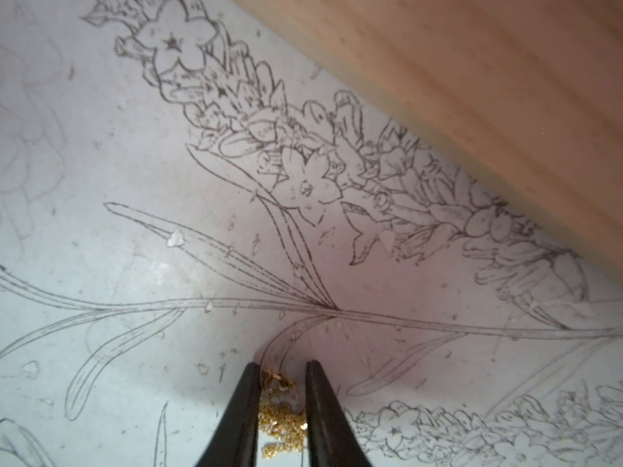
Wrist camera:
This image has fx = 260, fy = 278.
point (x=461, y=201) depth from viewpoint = 9.0cm
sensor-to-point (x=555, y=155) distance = 7.8cm
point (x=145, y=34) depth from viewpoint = 6.9cm
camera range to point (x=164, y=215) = 8.1cm
